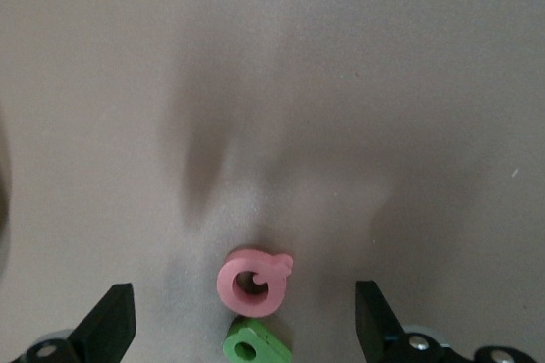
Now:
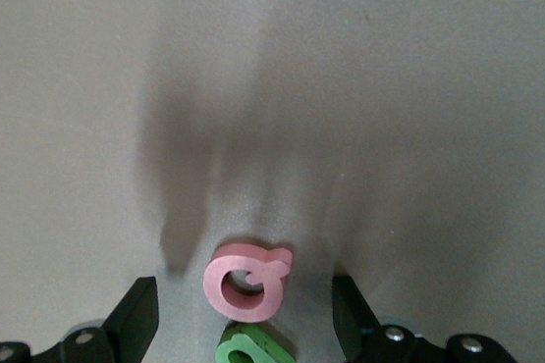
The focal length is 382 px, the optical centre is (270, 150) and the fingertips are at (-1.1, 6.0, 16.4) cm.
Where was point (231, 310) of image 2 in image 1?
[239, 306]
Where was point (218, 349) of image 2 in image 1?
[225, 342]
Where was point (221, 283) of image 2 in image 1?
[232, 282]
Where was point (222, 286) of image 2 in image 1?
[233, 285]
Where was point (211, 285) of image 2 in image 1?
[223, 284]
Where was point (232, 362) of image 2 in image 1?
[237, 353]
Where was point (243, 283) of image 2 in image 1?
[251, 283]
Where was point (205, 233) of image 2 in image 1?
[221, 239]
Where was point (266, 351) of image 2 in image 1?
[267, 343]
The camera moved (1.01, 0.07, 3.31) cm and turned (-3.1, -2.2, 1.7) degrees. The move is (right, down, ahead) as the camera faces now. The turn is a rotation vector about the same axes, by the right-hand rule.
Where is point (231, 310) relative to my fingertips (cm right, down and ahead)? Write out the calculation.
Same point in image 1: (239, 306)
Lens distortion: small
With the camera's turn undone = (239, 306) rotated by (3.1, 2.2, -1.7) degrees = (258, 283)
Shift in x = 258 - 231 = 27 px
Pixels from centre = 258 - 270 = -12 px
Depth = (focal length * move right - pixels from centre * move ahead) / shift = (382 * 1.01 - (-12) * 3.31) / 27 = (385.82 - (-39.72)) / 27 = 425.54 / 27 = 15.8 cm
Right of the camera = (x - centre x) * depth / focal length = (231 - 270) * 15.8 / 382 = -1.6 cm
Down from the camera = (y - centre y) * depth / focal length = (310 - 150) * 15.8 / 382 = 6.6 cm
Offset = (right, down, depth) - fingertips = (-1.6, 6.6, 15.8) - (-1.1, 6.0, 16.4) = (-0.5, 0.6, -0.6) cm
Between the fingers? yes
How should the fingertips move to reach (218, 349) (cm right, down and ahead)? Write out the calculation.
Same point in image 1: (225, 342)
Lens distortion: small
With the camera's turn undone = (225, 342) rotated by (3.1, 2.2, -1.7) degrees = (246, 317)
Shift in y = 317 - 349 = -32 px
Pixels from centre = 317 - 150 = 167 px
Depth = (focal length * move down - pixels from centre * move ahead) / shift = (382 * 0.07 - 167 * 3.31) / (-32) = (26.74 - 552.77) / (-32) = -526.03 / (-32) = 16.4 cm
Right of the camera ~ -2.3 cm
Down from the camera ~ 8.7 cm
Offset = (right, down, depth) - fingertips = (-2.3, 8.7, 16.4) - (-1.1, 6.0, 16.4) = (-1.2, 2.7, 0.0) cm
Between the fingers? no
